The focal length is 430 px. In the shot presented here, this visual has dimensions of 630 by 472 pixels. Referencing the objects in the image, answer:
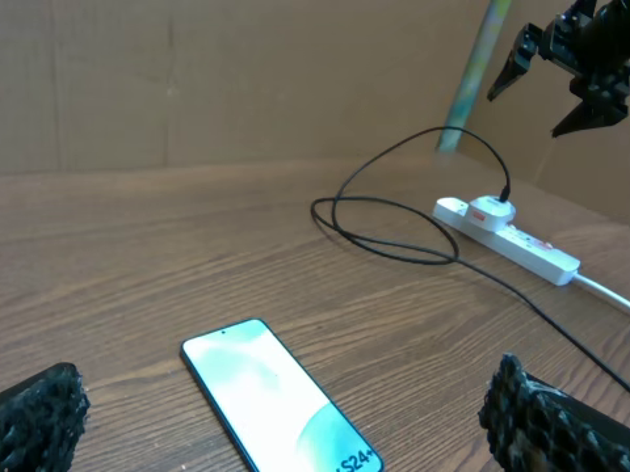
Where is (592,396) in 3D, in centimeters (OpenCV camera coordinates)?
(24.5, 14.2, 38.6)

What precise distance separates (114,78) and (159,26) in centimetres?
9.0

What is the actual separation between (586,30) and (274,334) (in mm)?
447

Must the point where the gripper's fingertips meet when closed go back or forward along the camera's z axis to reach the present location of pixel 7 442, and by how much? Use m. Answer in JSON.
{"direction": "back", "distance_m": 0.027}

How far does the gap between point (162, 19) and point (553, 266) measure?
1.959 ft

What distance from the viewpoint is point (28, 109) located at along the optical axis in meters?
0.50

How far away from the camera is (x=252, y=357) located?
0.33 m

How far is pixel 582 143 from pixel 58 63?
3.021 ft

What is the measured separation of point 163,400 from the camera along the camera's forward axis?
0.29 meters

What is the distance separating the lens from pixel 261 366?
32.2 centimetres

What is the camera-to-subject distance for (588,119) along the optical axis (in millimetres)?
512

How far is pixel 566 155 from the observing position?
89.7 centimetres

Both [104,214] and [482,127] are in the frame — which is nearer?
[104,214]

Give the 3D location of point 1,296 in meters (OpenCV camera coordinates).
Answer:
(-0.258, 0.050, 0.336)

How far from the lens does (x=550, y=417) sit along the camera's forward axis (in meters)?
0.08

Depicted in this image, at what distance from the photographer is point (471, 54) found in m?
0.96

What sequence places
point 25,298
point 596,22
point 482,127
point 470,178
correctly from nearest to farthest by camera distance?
point 25,298 → point 596,22 → point 470,178 → point 482,127

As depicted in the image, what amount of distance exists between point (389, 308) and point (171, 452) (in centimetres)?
24.9

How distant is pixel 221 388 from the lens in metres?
0.30

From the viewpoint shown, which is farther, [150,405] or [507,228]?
[507,228]

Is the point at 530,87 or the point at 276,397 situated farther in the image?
the point at 530,87

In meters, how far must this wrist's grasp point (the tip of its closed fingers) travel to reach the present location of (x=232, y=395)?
0.22

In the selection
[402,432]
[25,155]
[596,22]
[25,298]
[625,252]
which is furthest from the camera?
[625,252]

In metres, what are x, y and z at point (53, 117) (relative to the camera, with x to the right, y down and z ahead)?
(-0.332, -0.151, 0.521)

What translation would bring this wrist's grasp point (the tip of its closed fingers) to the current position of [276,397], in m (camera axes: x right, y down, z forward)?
(-0.022, 0.081, 0.205)

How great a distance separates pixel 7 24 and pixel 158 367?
42.8 centimetres

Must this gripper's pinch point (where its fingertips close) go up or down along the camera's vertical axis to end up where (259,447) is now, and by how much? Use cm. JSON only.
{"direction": "down", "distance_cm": 9.9}
